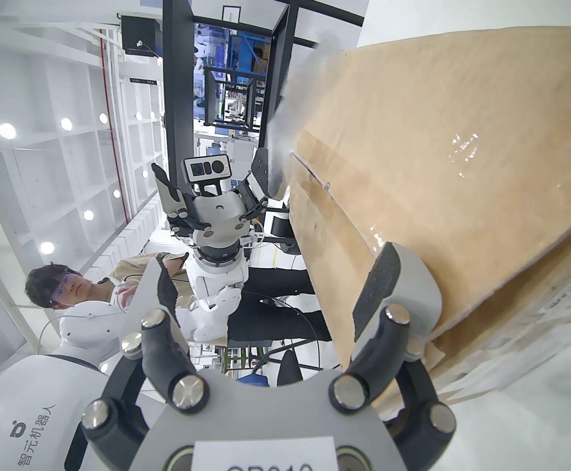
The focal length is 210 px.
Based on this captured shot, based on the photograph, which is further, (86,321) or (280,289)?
(280,289)

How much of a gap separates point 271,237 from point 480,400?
73.9 cm

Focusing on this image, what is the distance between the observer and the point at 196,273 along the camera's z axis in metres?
0.343

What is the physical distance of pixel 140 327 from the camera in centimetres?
7.8

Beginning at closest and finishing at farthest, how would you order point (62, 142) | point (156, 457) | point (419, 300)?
1. point (156, 457)
2. point (419, 300)
3. point (62, 142)

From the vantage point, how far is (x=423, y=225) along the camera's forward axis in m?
0.100

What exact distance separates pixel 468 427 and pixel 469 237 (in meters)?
0.285

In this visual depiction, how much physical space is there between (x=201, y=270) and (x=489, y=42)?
0.359 m

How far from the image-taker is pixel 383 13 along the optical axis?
411 millimetres

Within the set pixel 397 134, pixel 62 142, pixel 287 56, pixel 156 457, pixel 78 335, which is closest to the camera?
pixel 156 457

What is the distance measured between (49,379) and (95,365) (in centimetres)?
11.1

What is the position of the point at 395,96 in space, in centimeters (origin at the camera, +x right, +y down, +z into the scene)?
(7.4, -8.4, 13.1)

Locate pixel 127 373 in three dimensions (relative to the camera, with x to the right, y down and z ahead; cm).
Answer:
(-4.9, 4.6, 6.8)

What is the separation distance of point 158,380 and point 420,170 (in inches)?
5.41

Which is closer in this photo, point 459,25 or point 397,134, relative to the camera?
point 397,134

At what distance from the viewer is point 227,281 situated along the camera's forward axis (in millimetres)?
354

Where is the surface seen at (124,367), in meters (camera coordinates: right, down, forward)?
(-0.051, 0.045, 0.069)

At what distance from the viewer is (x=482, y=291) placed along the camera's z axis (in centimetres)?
7.2

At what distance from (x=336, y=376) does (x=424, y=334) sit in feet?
0.124

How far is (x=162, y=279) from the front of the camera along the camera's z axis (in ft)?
0.321

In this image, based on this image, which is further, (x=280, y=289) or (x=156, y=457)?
(x=280, y=289)

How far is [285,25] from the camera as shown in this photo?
595mm

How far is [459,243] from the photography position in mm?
84
